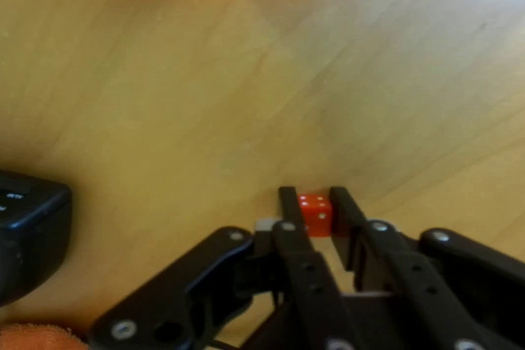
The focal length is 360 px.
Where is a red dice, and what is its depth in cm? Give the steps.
Pixel: (315, 203)
Endpoints: (315, 194), (315, 236)
Size in the image = 236 - 194 = 42 px
Actual size ~ 1.9 cm
Distance from the camera = focal length * actual size / size in the image = 360 * 1.9 / 42 = 16.3 cm
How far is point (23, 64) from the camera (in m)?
0.159
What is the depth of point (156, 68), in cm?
15.6
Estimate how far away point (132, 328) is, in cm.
8.2
